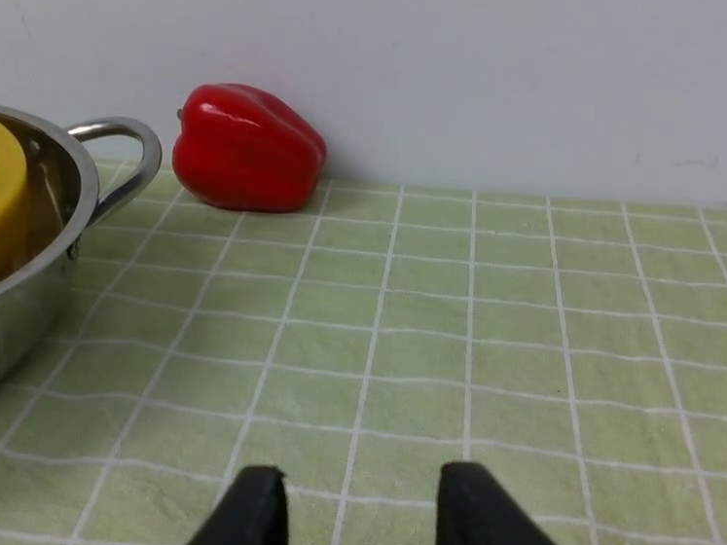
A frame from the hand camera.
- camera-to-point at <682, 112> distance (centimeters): 53.2
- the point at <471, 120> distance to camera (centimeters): 55.2
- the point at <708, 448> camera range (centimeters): 37.5
